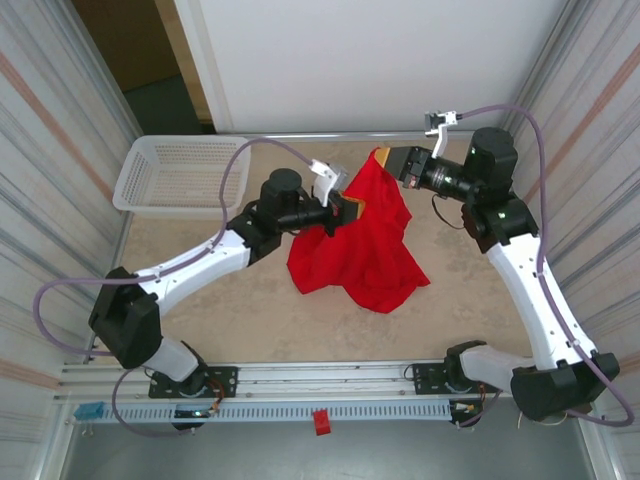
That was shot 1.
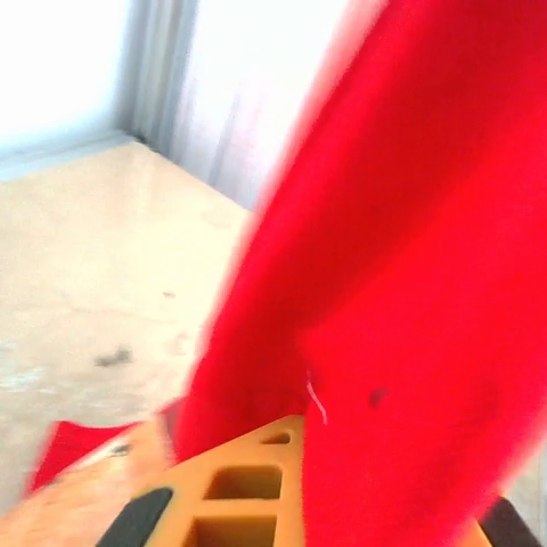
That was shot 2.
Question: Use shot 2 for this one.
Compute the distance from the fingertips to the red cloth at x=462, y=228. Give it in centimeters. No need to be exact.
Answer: 5

